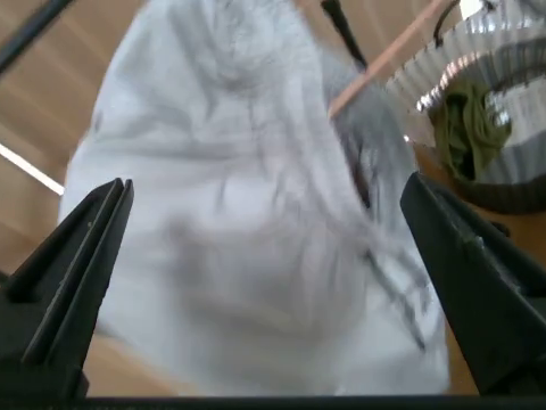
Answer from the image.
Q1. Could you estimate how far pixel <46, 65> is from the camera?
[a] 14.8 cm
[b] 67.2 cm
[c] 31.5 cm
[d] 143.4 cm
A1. [b] 67.2 cm

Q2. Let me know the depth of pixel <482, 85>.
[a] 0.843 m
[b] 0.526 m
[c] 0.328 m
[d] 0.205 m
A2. [a] 0.843 m

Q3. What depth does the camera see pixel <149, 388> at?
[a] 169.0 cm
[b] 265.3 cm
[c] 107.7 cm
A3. [c] 107.7 cm

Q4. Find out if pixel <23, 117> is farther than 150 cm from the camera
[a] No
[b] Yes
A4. [a] No

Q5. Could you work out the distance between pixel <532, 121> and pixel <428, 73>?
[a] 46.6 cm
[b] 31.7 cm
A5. [b] 31.7 cm

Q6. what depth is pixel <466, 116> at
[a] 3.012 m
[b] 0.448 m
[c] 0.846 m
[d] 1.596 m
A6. [c] 0.846 m

